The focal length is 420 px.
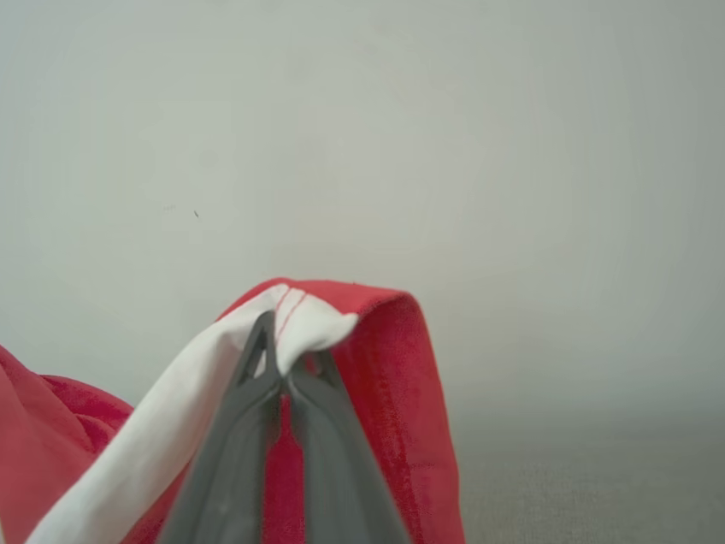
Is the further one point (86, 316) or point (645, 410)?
point (86, 316)

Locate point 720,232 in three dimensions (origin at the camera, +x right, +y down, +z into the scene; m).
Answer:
(0.338, -0.036, 0.448)

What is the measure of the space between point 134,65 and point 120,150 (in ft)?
0.354

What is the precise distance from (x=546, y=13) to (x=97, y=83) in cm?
49.6

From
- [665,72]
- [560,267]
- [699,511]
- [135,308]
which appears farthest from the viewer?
[135,308]

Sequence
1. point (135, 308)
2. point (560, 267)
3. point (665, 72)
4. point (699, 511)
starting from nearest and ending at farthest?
point (699, 511) → point (665, 72) → point (560, 267) → point (135, 308)

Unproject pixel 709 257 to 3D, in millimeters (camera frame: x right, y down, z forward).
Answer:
(336, -13, 457)

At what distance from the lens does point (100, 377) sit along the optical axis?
70.7 cm

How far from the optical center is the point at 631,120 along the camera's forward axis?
0.427 meters

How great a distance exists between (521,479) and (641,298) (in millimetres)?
251

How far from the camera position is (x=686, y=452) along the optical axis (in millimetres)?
354

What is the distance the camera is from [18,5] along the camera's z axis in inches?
18.57

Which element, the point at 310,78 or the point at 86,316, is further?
the point at 86,316

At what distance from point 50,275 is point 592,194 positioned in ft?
2.541

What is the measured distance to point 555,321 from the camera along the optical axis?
51.1 cm

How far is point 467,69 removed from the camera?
17.06 inches

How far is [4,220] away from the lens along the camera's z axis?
607mm

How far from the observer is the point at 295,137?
0.486m

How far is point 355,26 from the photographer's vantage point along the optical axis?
0.431 metres

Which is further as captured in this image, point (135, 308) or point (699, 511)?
point (135, 308)

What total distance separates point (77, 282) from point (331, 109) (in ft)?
1.648

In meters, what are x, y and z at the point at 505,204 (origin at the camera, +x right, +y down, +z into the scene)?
(0.146, -0.069, 0.474)

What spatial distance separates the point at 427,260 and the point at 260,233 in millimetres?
213
